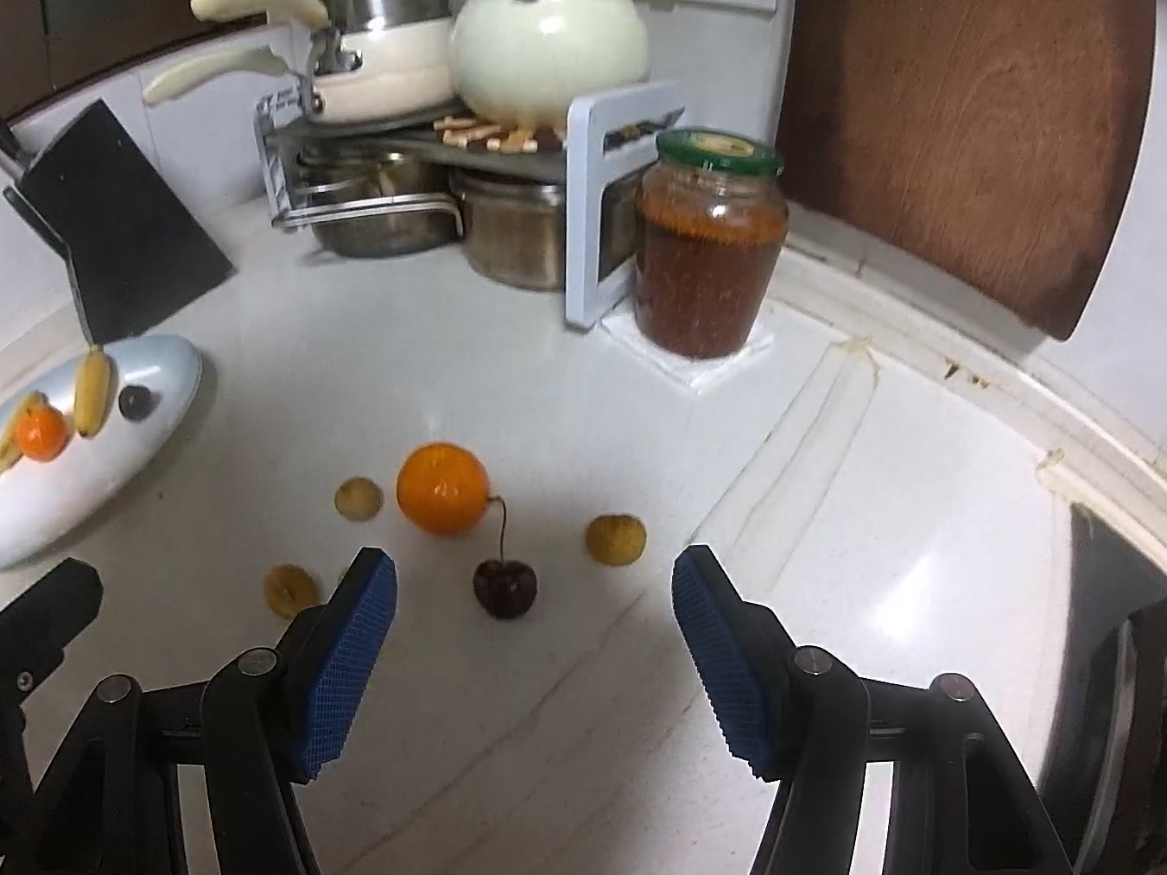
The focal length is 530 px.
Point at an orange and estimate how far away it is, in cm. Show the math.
Position in the image: (440, 489)
Opposite edges: (401, 468), (485, 509)
Size in pixels = sqrt((485 - 401)^2 + (509 - 468)^2) = 93 px
Real size: about 4.5 cm
Distance from the camera = focal length * real size / size in pixels = 530 * 4.5 / 93 = 25.6 cm
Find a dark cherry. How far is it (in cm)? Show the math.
Position in the image: (504, 586)
Opposite edges: (473, 589), (536, 589)
Size in pixels = 536 - 473 = 63 px
Real size: about 2.8 cm
Distance from the camera = focal length * real size / size in pixels = 530 * 2.8 / 63 = 23.6 cm
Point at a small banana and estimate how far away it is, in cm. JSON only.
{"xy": [95, 368], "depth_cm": 32.7}
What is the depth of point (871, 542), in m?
0.249
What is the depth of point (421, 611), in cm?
23.2
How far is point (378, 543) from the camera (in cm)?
26.0
